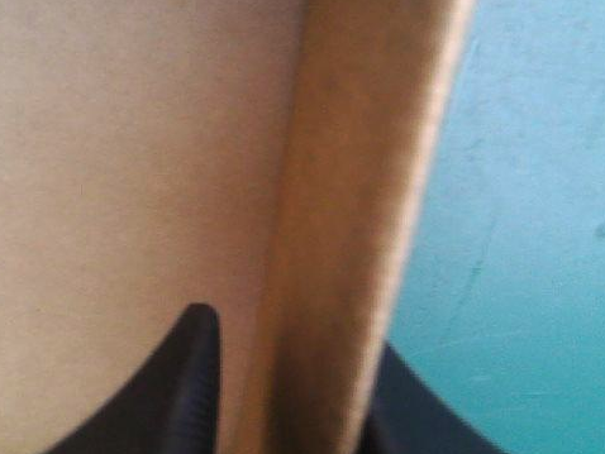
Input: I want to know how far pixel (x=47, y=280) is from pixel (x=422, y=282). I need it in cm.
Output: Around 10.9 cm.
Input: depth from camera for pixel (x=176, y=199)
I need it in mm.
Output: The depth is 173 mm.
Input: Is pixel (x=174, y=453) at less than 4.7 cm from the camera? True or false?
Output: False.
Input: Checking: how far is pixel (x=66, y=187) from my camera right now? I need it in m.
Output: Its depth is about 0.170 m.
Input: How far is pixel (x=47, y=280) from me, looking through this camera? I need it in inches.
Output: The depth is 7.0 in.
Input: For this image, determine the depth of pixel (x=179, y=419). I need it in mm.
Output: It's about 80 mm away.
